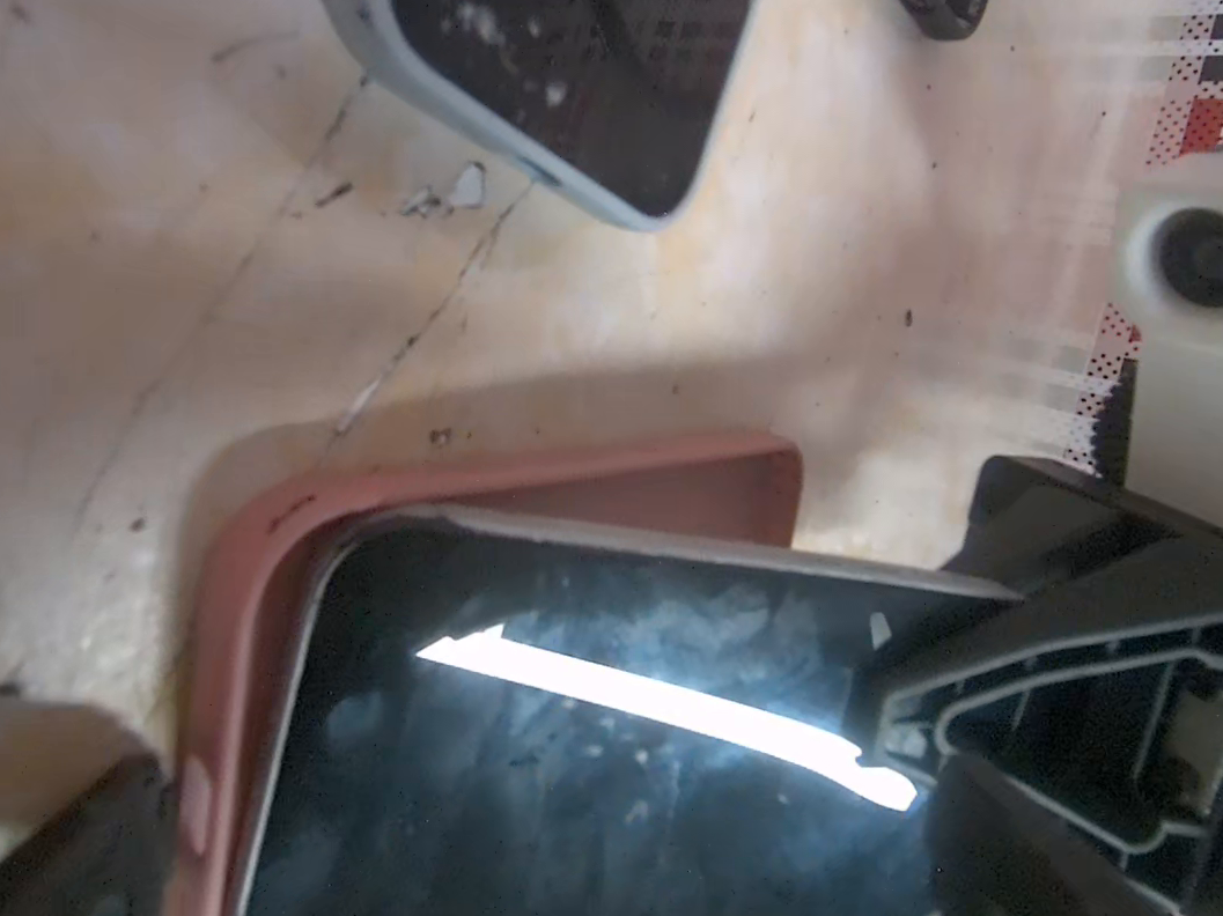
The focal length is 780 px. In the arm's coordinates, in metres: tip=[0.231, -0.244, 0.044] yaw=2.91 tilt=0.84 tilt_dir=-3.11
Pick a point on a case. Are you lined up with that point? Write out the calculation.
Case: pixel (237, 633)
Going straight down, the gripper lands at: (426, 722)
Gap right in the image ≈ -0.020 m
Gap up in the image ≈ 0.019 m
Image right, in the arm's axes = (cos(yaw), sin(yaw)) = (cos(2.91), sin(2.91)) = (-0.973, 0.230)
Image up, in the arm's axes = (-sin(yaw), cos(yaw)) = (-0.230, -0.973)
Move = gap right · image right + gap up · image up = -0.020 · (-0.973, 0.230) + 0.019 · (-0.230, -0.973) = (0.015, -0.023) m
New position = tip + move = (0.231, -0.244) + (0.015, -0.023) = (0.246, -0.267) m
Distance to move = √(0.015² + (-0.023)²) = 0.027 m
Lined up (within 0.02 m)? 0.027 ≥ 0.02, so no
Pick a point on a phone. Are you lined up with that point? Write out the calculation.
Phone: pixel (565, 755)
Going straight down, the gripper lands at: (426, 722)
Gap right in the image ≈ 0.021 m
Gap up in the image ≈ -0.014 m
Image right, in the arm's axes = (cos(yaw), sin(yaw)) = (cos(2.91), sin(2.91)) = (-0.973, 0.230)
Image up, in the arm's axes = (-sin(yaw), cos(yaw)) = (-0.230, -0.973)
Move = gap right · image right + gap up · image up = 0.021 · (-0.973, 0.230) + (-0.014) · (-0.230, -0.973) = (-0.017, 0.018) m
New position = tip + move = (0.231, -0.244) + (-0.017, 0.018) = (0.214, -0.226) m
Distance to move = √((-0.017)² + 0.018²) = 0.025 m
Lined up (within 0.02 m)? 0.025 ≥ 0.02, so no
